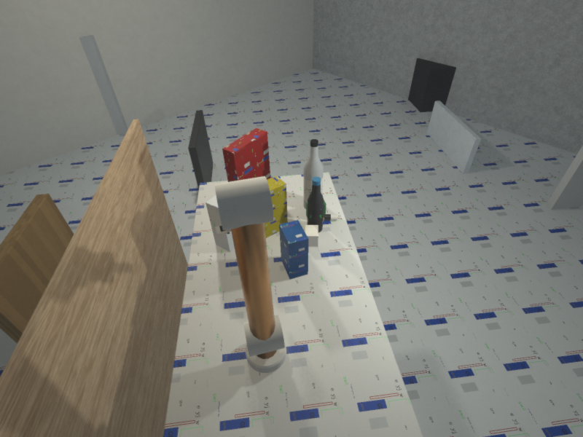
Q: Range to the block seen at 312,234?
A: around 1.22 metres
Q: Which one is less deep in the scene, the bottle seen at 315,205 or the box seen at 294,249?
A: the box
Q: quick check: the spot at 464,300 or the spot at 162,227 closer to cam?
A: the spot at 162,227
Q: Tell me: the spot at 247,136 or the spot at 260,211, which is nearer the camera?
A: the spot at 260,211
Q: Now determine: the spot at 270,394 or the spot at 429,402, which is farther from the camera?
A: the spot at 429,402
